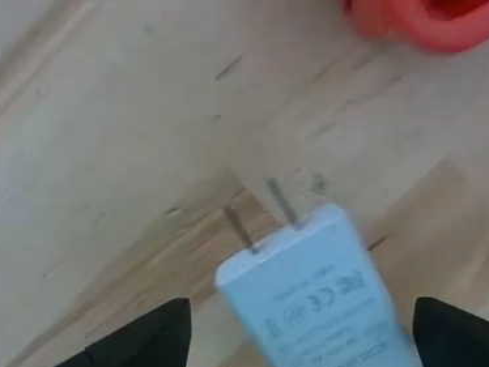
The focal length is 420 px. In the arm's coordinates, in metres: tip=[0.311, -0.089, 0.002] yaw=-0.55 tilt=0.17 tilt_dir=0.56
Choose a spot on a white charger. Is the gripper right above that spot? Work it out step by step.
White charger: pixel (318, 314)
Where the gripper would land: (305, 312)
Error right in the picture ≈ 0.003 m
Error up in the picture ≈ 0.002 m
Picture right, in the arm's axes = (cos(yaw), sin(yaw)) = (cos(-0.55), sin(-0.55)) = (0.853, -0.523)
Picture up, in the arm's axes = (-sin(yaw), cos(yaw)) = (0.523, 0.853)
Move = error right * picture right + error up * picture up = 0.003 * (0.853, -0.523) + 0.002 * (0.523, 0.853) = (0.004, 0.000) m
New position = tip + move = (0.311, -0.089) + (0.004, 0.000) = (0.315, -0.089) m
Length of the move = sqrt(0.004^2 + 0.000^2) = 0.004 m
Lined up (within 0.02 m)? 0.004 < 0.02, so yes
